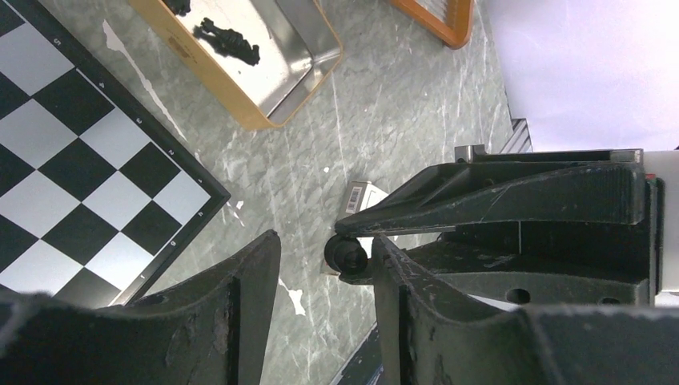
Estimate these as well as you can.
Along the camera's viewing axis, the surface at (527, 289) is 15 centimetres out.
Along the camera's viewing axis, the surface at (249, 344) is 10 centimetres out.
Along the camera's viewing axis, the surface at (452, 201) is 15 centimetres out.
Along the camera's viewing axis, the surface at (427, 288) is 8 centimetres out.
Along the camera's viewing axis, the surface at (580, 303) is 14 centimetres out.
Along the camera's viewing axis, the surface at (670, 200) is 13 centimetres out.
